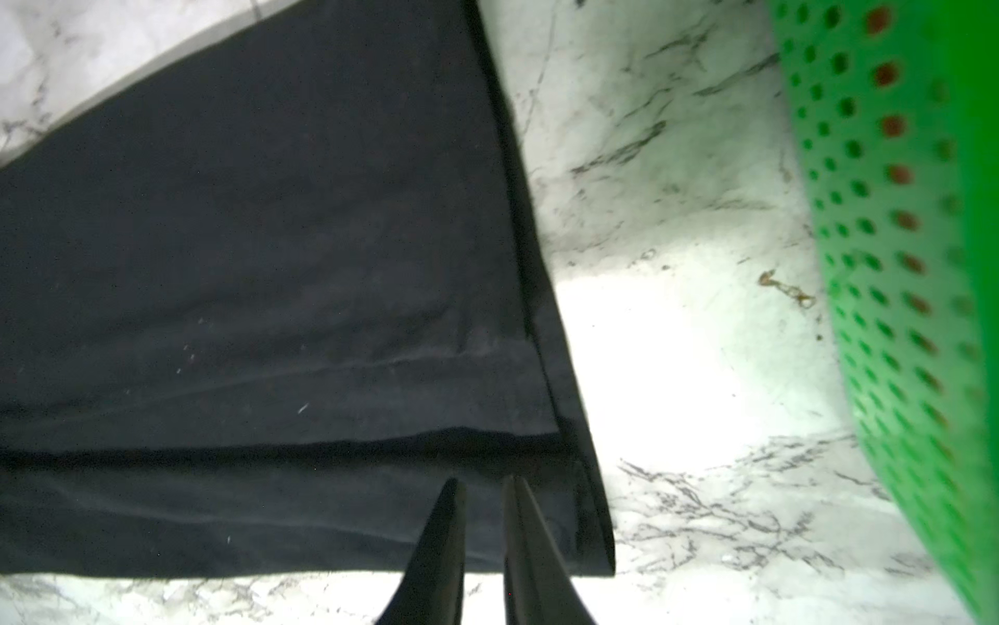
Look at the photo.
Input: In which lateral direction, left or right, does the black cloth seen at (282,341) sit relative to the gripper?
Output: left
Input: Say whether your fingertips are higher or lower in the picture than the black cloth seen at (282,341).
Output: lower
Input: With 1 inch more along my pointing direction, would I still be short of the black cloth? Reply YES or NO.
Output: YES
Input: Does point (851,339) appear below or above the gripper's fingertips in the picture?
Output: above
